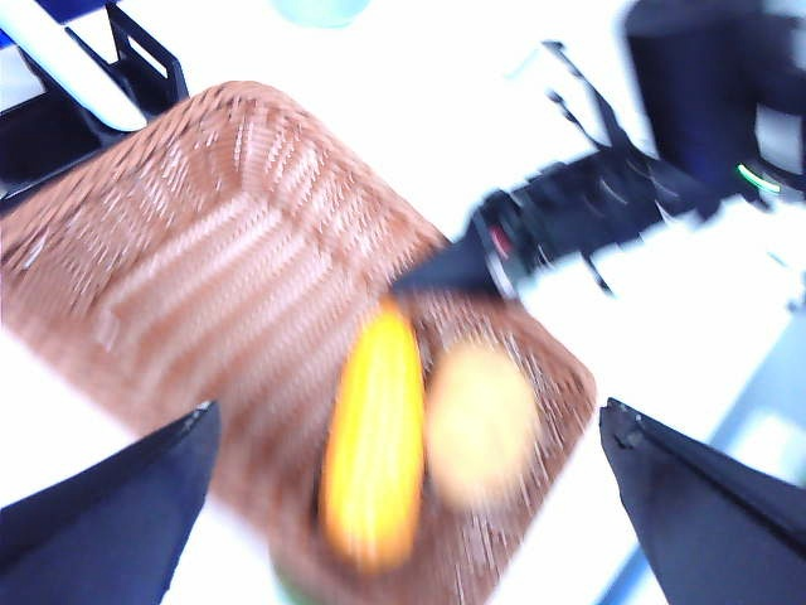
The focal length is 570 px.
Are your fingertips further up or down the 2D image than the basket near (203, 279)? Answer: Down
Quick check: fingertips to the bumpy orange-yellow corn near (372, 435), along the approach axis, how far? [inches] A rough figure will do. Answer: ~5 inches
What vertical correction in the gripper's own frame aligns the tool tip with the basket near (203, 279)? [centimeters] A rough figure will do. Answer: Down: 4 centimeters
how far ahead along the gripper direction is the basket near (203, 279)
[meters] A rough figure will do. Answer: ~0.24 meters
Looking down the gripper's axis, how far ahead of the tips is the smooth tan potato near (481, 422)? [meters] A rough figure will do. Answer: ~0.16 meters
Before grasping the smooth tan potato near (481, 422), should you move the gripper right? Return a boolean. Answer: True
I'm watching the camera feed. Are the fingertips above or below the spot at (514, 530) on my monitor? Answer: Above
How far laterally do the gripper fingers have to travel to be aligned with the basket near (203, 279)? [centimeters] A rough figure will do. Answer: Left: 14 centimeters
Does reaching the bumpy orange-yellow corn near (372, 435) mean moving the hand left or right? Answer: Left
